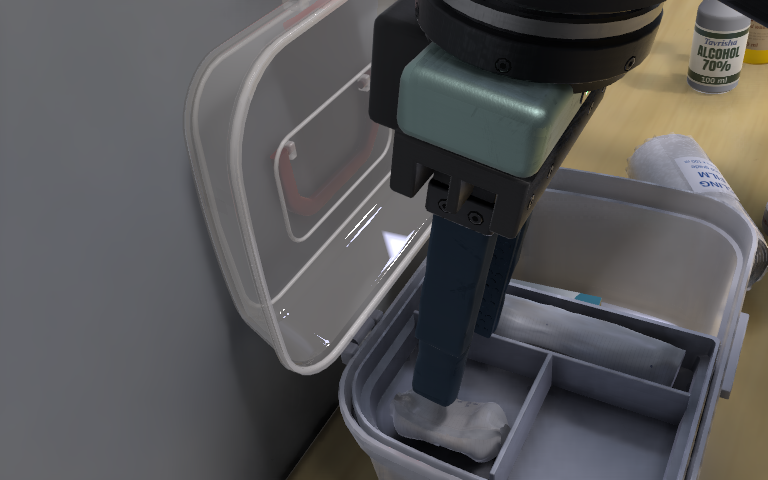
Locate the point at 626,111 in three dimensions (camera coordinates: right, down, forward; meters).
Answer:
(0.210, -0.112, 0.632)

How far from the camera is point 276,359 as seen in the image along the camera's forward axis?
1.170 ft

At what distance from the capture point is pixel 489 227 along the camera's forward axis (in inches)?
7.70

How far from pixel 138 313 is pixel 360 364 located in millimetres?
102

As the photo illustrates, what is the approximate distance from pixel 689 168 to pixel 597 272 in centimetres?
9.4

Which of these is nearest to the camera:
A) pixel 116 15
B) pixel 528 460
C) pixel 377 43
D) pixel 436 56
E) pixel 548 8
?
pixel 548 8

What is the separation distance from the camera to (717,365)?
0.315 meters

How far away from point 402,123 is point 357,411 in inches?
6.12

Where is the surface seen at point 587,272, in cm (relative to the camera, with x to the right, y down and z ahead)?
(12.5, 2.0, 44.8)

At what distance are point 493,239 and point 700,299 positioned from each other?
0.789ft

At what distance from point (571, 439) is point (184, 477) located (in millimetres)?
166

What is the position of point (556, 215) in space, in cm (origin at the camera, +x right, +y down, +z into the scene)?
(10.3, -1.5, 43.6)

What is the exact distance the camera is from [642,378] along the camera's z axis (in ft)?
1.001

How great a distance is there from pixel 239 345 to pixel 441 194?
0.155m

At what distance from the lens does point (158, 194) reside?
0.263 metres

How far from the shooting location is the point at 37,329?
0.230 meters

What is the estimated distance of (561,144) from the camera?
20.1 centimetres

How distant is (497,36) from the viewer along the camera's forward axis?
17.0 cm

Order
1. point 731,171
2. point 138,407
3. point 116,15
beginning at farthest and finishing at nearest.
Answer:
point 731,171
point 138,407
point 116,15

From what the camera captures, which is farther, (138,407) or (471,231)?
(138,407)

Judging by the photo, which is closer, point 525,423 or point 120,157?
point 120,157

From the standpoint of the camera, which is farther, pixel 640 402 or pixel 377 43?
pixel 640 402

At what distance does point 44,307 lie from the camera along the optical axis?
0.231 metres
